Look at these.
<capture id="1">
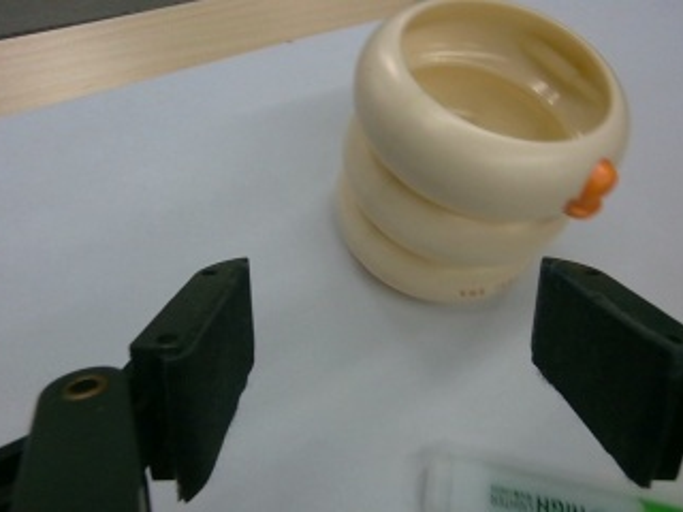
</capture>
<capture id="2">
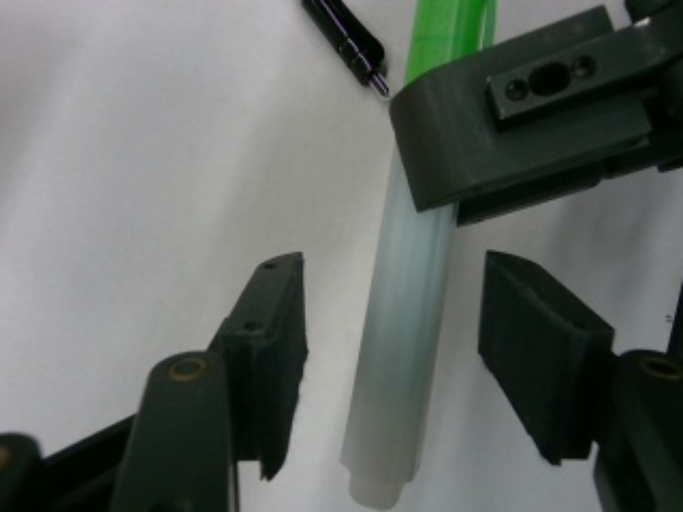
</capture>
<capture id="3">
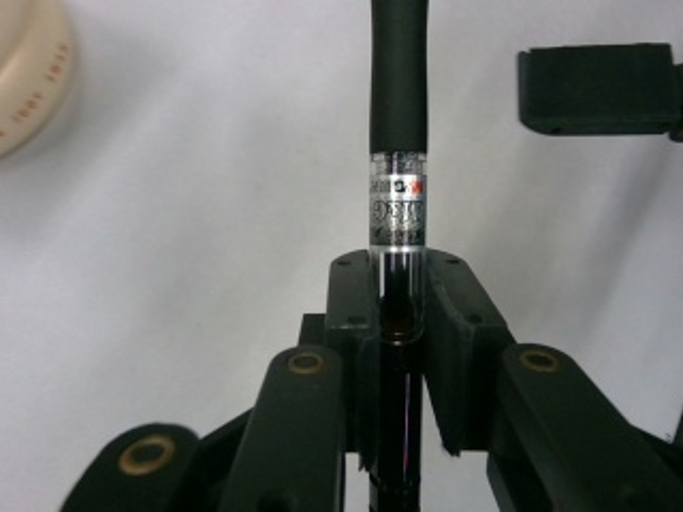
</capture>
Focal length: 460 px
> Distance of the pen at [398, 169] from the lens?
Roughly 0.091 meters
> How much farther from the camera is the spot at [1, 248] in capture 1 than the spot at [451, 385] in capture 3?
0.129 meters
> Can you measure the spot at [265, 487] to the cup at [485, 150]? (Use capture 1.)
Roughly 0.141 meters
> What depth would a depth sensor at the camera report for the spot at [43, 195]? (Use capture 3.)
Roughly 0.192 meters
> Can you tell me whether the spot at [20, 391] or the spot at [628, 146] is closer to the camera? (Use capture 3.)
The spot at [20, 391]
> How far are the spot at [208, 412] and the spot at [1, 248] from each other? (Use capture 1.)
Roughly 0.189 meters
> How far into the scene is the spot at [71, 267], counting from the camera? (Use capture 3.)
Roughly 0.185 meters
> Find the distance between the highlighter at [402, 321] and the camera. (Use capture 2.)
Roughly 0.087 meters
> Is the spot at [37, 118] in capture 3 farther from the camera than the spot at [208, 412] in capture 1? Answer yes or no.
Yes
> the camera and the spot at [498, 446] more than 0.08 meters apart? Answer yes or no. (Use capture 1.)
Yes
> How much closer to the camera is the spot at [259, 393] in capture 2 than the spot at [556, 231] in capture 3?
0.130 meters
